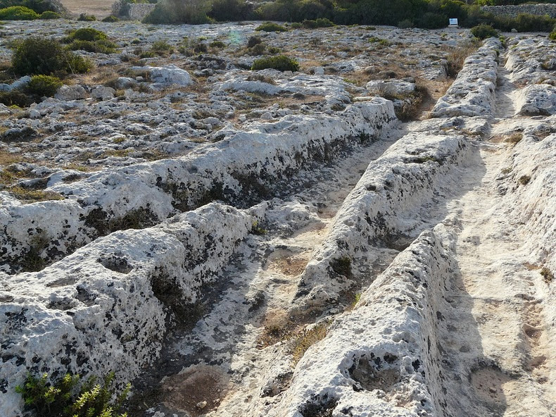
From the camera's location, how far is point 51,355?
4.76 meters

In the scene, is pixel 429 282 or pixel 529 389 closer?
pixel 529 389

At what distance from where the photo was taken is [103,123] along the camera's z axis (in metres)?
12.6

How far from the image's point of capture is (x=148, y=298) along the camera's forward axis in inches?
244

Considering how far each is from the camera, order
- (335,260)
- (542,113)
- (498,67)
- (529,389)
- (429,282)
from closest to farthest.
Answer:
(529,389) → (429,282) → (335,260) → (542,113) → (498,67)

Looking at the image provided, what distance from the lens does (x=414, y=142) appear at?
12.4m

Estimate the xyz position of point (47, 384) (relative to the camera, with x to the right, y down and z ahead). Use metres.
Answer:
(-2.51, 1.91, 4.64)

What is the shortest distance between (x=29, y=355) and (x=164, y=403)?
5.57 feet

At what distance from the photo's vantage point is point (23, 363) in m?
4.54

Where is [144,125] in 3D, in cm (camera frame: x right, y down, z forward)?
(-390, -242, 1246)

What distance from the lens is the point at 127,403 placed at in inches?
207

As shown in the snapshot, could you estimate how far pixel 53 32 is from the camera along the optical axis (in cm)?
3450

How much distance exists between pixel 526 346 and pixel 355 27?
39.4 meters

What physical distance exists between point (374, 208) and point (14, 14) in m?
55.8

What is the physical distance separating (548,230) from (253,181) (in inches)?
247

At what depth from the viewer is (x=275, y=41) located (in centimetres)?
3294

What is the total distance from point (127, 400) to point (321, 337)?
8.39 feet

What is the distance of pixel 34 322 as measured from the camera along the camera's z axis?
4852 millimetres

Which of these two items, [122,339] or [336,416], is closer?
[336,416]

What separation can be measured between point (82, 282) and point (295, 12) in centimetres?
4837

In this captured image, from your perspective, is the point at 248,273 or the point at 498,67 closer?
the point at 248,273

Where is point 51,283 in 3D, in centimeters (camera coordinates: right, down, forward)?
(-301, 99, 565)

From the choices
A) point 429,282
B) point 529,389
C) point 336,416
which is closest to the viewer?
point 336,416
